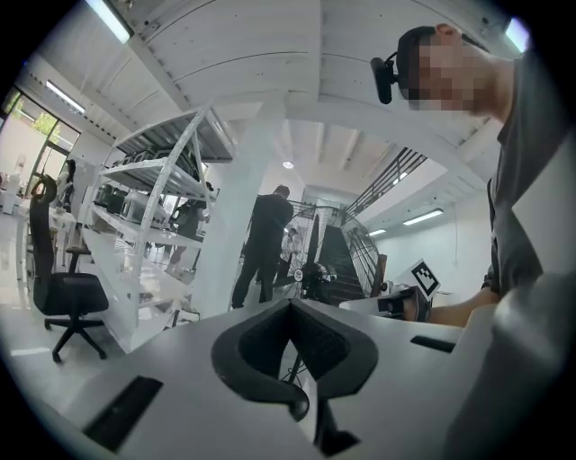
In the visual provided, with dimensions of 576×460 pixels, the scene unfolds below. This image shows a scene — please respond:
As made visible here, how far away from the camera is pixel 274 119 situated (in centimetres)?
113.0

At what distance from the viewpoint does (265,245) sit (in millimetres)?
1449

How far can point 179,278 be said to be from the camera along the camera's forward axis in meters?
1.844

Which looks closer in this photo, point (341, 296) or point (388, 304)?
point (388, 304)

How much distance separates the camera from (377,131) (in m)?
1.207

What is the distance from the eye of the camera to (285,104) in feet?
4.044

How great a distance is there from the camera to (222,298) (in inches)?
37.87

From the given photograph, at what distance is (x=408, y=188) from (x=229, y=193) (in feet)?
10.540

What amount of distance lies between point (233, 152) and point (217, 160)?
0.863 feet

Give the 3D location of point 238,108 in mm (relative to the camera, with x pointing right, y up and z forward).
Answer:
(-636, 1543, 1315)

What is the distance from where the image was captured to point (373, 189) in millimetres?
4146

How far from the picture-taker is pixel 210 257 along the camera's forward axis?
903mm

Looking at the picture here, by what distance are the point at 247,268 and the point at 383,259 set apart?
2889 mm

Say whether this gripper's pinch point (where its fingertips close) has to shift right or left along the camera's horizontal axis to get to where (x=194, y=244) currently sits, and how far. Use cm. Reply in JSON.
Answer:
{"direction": "left", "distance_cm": 72.6}

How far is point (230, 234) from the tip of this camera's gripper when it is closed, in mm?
927

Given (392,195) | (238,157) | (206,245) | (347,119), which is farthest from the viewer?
(392,195)

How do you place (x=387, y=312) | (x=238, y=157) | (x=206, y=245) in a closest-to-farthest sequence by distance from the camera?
(x=387, y=312)
(x=206, y=245)
(x=238, y=157)

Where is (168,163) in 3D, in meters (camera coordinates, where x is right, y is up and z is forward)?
(-0.638, 0.358, 0.542)

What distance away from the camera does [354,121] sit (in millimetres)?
1212

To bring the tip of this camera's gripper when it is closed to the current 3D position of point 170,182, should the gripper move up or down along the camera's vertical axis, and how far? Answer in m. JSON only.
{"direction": "up", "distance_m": 0.464}

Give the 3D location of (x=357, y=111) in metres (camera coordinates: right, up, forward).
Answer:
(0.769, 1.316, 1.126)

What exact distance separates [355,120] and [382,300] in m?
1.807

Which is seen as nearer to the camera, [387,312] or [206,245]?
[387,312]

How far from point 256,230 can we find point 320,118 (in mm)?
1491

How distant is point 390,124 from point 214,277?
232.2cm

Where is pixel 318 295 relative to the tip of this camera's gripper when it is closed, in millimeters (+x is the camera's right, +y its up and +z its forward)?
(155, -307, 586)

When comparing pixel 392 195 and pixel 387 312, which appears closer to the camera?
pixel 387 312
